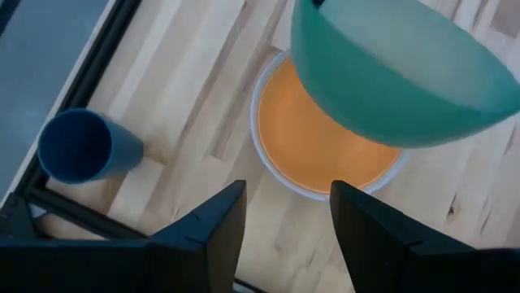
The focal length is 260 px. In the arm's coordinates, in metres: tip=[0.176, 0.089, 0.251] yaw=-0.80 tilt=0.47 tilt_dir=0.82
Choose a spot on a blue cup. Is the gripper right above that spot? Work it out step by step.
Blue cup: at (81, 148)
Going straight down, the gripper lands at: (275, 184)
Gap right in the picture ≈ -0.238 m
Gap up in the picture ≈ 0.045 m
Picture right, in the arm's axes = (cos(yaw), sin(yaw)) = (cos(-0.80), sin(-0.80)) = (0.697, -0.717)
Picture up, in the arm's axes = (-sin(yaw), cos(yaw)) = (0.717, 0.697)
Move = gap right · picture right + gap up · picture up = -0.238 · (0.697, -0.717) + 0.045 · (0.717, 0.697) = (-0.134, 0.202) m
Target = tip + move = (0.176, 0.089) + (-0.134, 0.202) = (0.042, 0.291) m
Length of the move = √((-0.134)² + 0.202²) = 0.242 m
Lined up (within 0.02 m)? 0.242 ≥ 0.02, so no
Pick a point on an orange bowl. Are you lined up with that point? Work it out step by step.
Orange bowl: at (313, 146)
Going straight down, the gripper lands at: (275, 184)
Gap right in the picture ≈ 0.050 m
Gap up in the picture ≈ 0.050 m
Picture right, in the arm's axes = (cos(yaw), sin(yaw)) = (cos(-0.80), sin(-0.80)) = (0.697, -0.717)
Picture up, in the arm's axes = (-sin(yaw), cos(yaw)) = (0.717, 0.697)
Move = gap right · picture right + gap up · picture up = 0.050 · (0.697, -0.717) + 0.050 · (0.717, 0.697) = (0.071, -0.001) m
Target = tip + move = (0.176, 0.089) + (0.071, -0.001) = (0.247, 0.088) m
Length of the move = √(0.071² + (-0.001)²) = 0.071 m
Lined up (within 0.02 m)? 0.071 ≥ 0.02, so no
